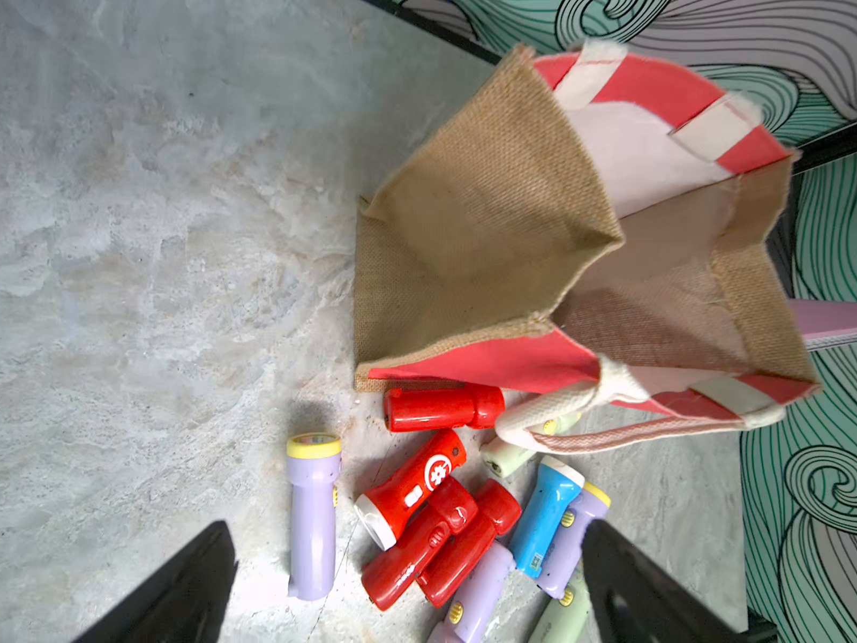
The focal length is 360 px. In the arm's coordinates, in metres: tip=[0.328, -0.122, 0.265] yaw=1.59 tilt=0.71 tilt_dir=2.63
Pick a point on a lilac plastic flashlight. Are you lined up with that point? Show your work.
Lilac plastic flashlight: pixel (314, 449)
Going straight down, the gripper lands at: (295, 424)
Error right in the image ≈ 0.011 m
Error up in the image ≈ -0.015 m
Image right, in the arm's axes = (cos(yaw), sin(yaw)) = (cos(1.59), sin(1.59)) = (-0.019, 1.000)
Image up, in the arm's axes = (-sin(yaw), cos(yaw)) = (-1.000, -0.019)
Move = error right · image right + error up · image up = 0.011 · (-0.019, 1.000) + (-0.015) · (-1.000, -0.019) = (0.015, 0.011) m
Goal = tip + move = (0.328, -0.122) + (0.015, 0.011) = (0.343, -0.111) m
Distance to move = √(0.015² + 0.011²) = 0.019 m
Lined up (within 0.02 m)? 0.019 < 0.02, so yes
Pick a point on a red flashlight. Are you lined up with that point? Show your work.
Red flashlight: pixel (450, 510)
Going straight down, the gripper lands at: (295, 424)
Error right in the image ≈ 0.137 m
Error up in the image ≈ -0.077 m
Image right, in the arm's axes = (cos(yaw), sin(yaw)) = (cos(1.59), sin(1.59)) = (-0.019, 1.000)
Image up, in the arm's axes = (-sin(yaw), cos(yaw)) = (-1.000, -0.019)
Move = error right · image right + error up · image up = 0.137 · (-0.019, 1.000) + (-0.077) · (-1.000, -0.019) = (0.074, 0.138) m
Goal = tip + move = (0.328, -0.122) + (0.074, 0.138) = (0.402, 0.016) m
Distance to move = √(0.074² + 0.138²) = 0.157 m
Lined up (within 0.02 m)? 0.157 ≥ 0.02, so no
